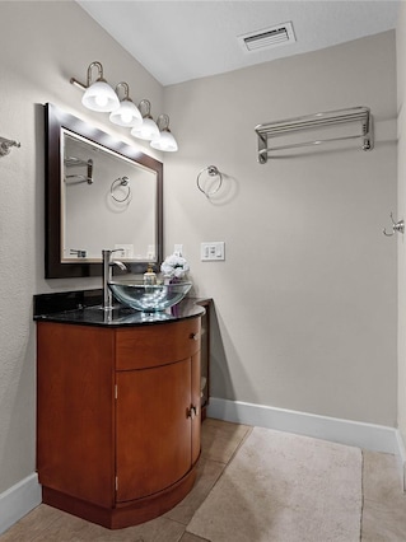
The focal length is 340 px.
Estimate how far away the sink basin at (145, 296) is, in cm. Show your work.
Edge pixels: (108, 286), (192, 287)
Actual size: about 39.3 cm
Apparent size = sqrt((192 - 108)^2 + (287 - 286)^2) = 84 px
Distance from the camera = focal length * actual size / apparent size = 340 * 39.3 / 84 = 159.1 cm
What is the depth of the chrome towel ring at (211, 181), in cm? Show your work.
Edge pixels: (220, 170), (200, 191)
Actual size: about 19.6 cm
Apparent size = sqrt((220 - 200)^2 + (191 - 170)^2) = 29 px
Distance from the camera = focal length * actual size / apparent size = 340 * 19.6 / 29 = 229.8 cm
